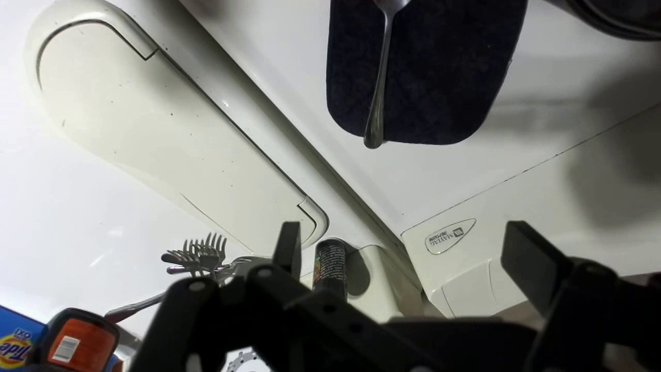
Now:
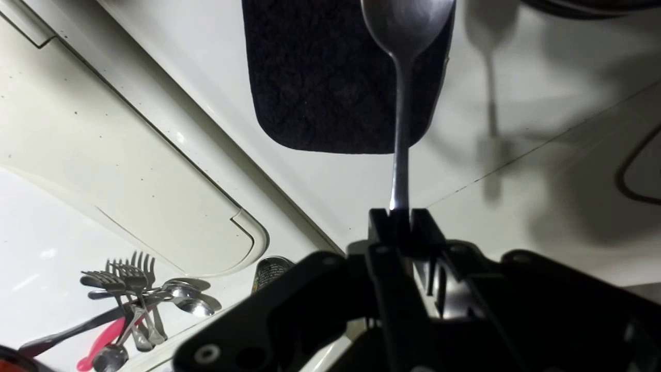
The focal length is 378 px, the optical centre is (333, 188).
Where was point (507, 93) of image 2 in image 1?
[561, 90]
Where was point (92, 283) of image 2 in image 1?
[172, 260]
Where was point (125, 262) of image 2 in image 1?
[200, 242]
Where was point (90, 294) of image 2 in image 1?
[168, 269]
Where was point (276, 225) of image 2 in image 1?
[336, 210]
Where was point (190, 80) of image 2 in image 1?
[270, 83]
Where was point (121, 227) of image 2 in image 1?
[201, 212]
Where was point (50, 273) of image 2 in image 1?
[136, 251]
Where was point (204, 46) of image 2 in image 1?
[285, 54]
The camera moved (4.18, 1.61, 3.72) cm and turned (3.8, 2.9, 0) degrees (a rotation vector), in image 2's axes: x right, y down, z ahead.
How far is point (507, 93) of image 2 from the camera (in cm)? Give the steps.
In image 1: (561, 90)
Lens distortion: small
With the camera's turn undone = (561, 90) rotated by (-3.8, -2.9, 0) degrees = (533, 119)
Disparity in x = 533 - 507 = 26 px
Pixels from centre = 533 - 333 = 200 px
Depth = (focal length * move right - pixels from centre * move ahead) / disparity = (378 * 4.18 - 200 * 3.72) / 26 = (1580.04 - 744) / 26 = 836.04 / 26 = 32.2 cm
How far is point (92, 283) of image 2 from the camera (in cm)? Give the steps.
In image 1: (172, 260)
Lens distortion: small
With the camera's turn undone = (172, 260) rotated by (-3.8, -2.9, 0) degrees = (146, 288)
Disparity in x = 146 - 92 = 54 px
Pixels from centre = 146 - 333 = -187 px
Depth = (focal length * move right - pixels from centre * move ahead) / disparity = (378 * 4.18 - (-187) * 3.72) / 54 = (1580.04 - (-695.64)) / 54 = 2275.68 / 54 = 42.1 cm
